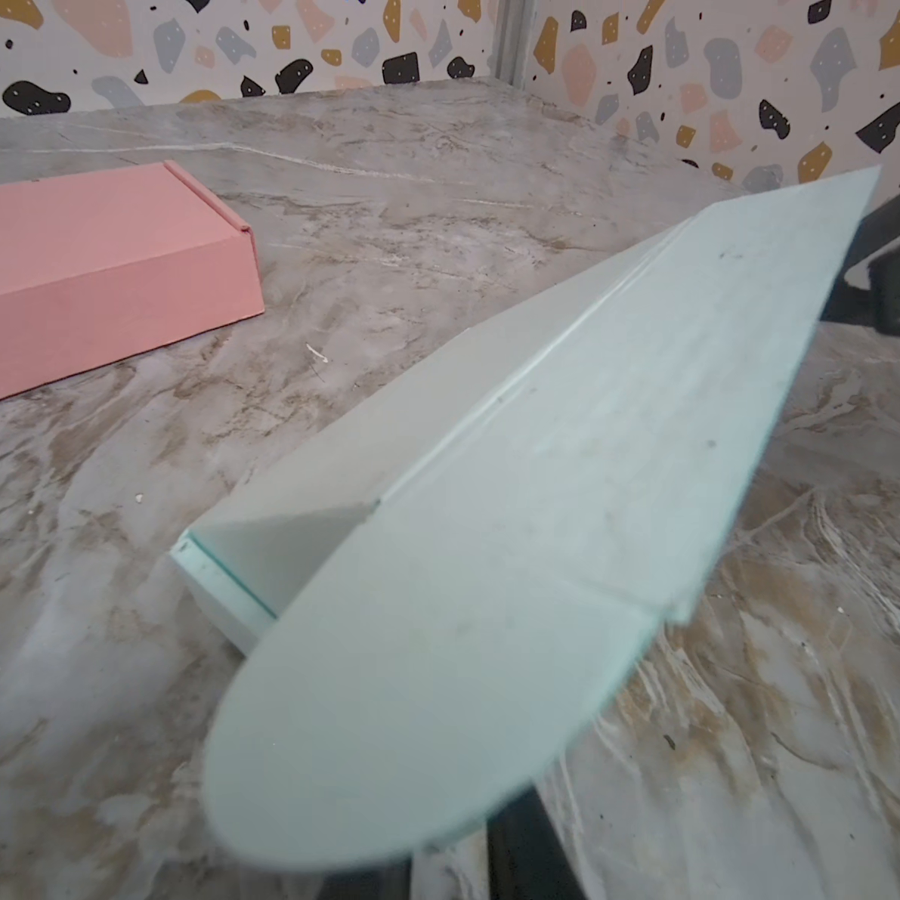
> If someone looks at this photo as it is, which side, right or left, should they search for the pink box near (x=16, y=285)?
left
> Relative to the pink box near (x=16, y=285), is the camera's pointing error a leftward one?
no
